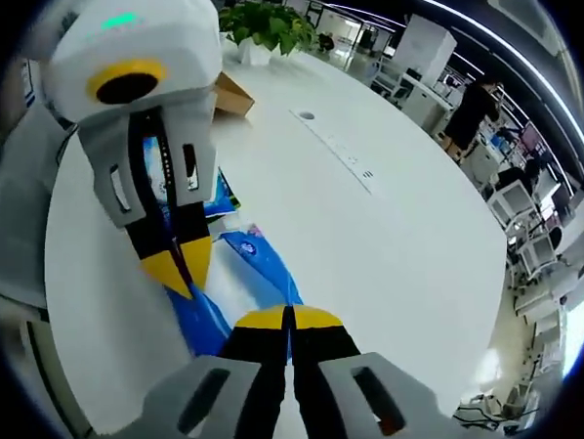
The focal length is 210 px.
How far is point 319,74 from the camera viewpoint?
725mm

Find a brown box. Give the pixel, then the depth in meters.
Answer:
(231, 94), 0.307 meters

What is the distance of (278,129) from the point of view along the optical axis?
0.39 meters

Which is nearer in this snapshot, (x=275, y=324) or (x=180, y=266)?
(x=275, y=324)

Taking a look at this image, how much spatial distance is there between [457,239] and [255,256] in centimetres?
44.8

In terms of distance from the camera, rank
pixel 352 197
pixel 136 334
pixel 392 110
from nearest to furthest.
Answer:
pixel 136 334 → pixel 352 197 → pixel 392 110

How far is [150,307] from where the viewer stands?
168 millimetres

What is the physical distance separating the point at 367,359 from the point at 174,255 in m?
0.12

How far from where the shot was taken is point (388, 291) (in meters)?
0.25

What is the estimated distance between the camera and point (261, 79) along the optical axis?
1.788 ft

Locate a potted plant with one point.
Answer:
[264,28]

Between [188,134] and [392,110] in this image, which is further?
[392,110]

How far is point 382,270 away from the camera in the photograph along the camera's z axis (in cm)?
26.6

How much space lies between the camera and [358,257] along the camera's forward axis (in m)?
0.27

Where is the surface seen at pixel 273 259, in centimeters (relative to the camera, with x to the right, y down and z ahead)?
(-1.5, 3.4, 17.1)

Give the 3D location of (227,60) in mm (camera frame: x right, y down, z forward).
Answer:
(-268, -662, 636)

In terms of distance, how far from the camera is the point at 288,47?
1.712ft

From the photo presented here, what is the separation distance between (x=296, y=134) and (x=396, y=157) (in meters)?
0.26

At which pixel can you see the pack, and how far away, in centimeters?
(259, 268), 16.4 centimeters

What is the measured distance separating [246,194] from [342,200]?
148 mm
